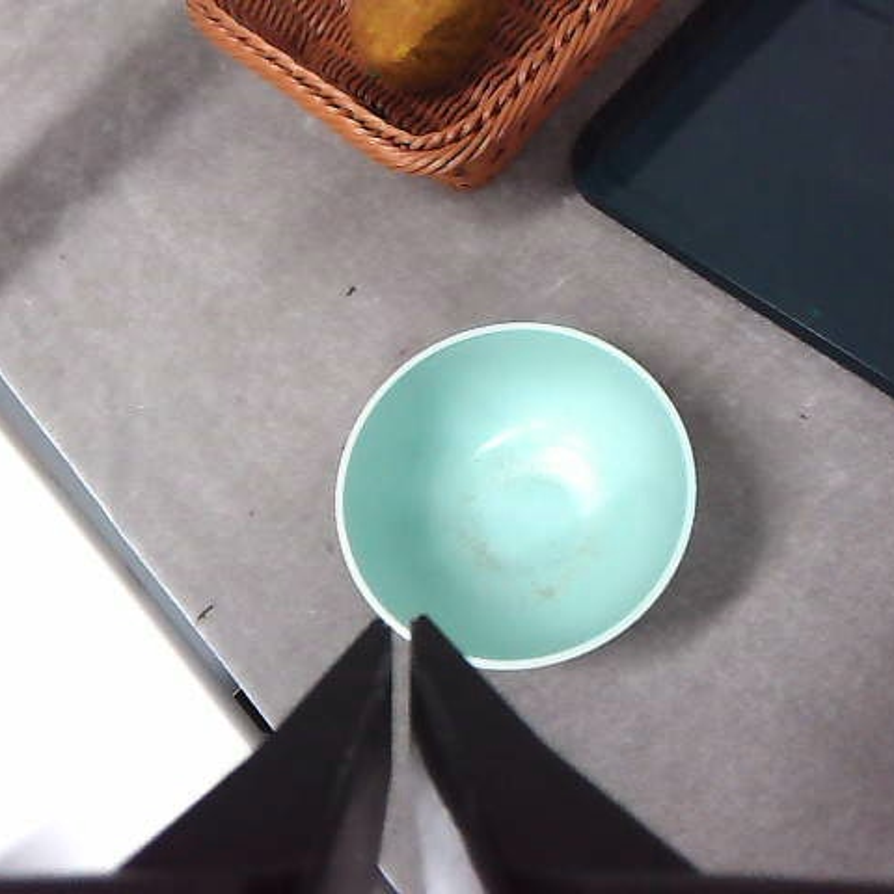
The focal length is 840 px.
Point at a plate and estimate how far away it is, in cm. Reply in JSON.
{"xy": [829, 187], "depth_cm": 33.4}
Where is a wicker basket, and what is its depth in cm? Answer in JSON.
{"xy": [436, 112], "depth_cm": 39.8}
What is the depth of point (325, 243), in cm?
40.1
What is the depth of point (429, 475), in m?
0.333
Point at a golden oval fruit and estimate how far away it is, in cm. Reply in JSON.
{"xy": [421, 32], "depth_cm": 36.9}
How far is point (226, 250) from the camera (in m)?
0.417
